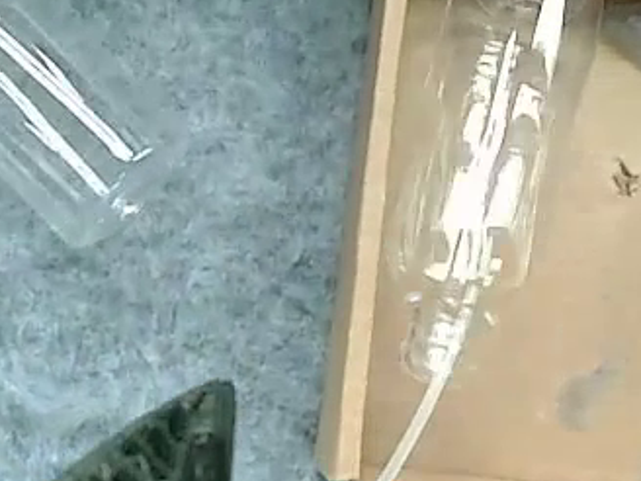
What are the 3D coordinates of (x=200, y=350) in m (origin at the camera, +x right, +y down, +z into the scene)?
(-0.034, 0.031, 0.248)

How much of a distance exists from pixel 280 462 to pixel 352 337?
0.055 m

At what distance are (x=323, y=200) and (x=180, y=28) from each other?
6.7 centimetres

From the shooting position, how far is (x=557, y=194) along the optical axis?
0.267 m

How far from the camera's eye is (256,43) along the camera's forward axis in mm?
266

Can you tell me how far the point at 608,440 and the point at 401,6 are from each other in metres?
0.138

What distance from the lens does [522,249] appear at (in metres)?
0.260

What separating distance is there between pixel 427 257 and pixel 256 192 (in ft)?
0.174

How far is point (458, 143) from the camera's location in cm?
25.9

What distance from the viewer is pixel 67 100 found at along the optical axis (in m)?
0.255

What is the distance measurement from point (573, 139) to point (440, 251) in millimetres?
56

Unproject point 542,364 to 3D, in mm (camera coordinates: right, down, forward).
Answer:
(65, 36, 259)

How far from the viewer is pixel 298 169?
0.261 meters

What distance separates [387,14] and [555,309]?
0.101 metres

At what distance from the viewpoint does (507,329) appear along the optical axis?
25.9cm

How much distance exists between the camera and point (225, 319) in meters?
0.251

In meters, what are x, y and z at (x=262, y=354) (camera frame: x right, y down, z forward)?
(-0.016, 0.033, 0.250)

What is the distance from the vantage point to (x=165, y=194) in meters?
0.254
